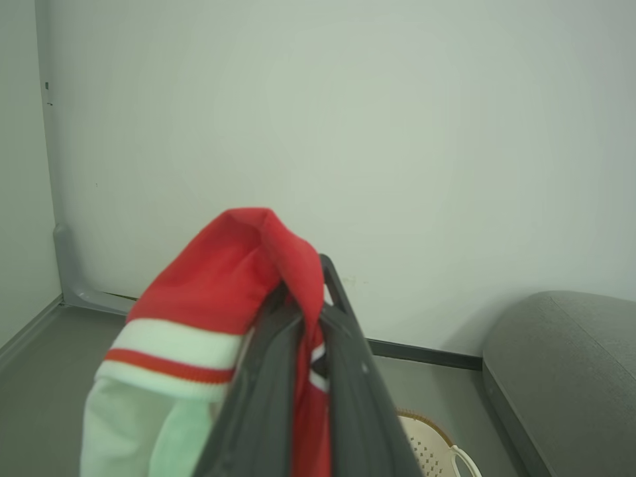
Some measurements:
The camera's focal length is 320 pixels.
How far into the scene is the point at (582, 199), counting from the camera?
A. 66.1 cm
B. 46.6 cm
A
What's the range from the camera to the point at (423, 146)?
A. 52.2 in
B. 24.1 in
B
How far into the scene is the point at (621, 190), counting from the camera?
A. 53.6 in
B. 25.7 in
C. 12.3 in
B
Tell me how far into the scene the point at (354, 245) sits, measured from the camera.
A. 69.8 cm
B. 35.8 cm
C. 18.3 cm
A
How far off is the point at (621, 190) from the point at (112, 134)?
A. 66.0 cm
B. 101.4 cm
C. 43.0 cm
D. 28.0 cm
B
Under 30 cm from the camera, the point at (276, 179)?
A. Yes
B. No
B
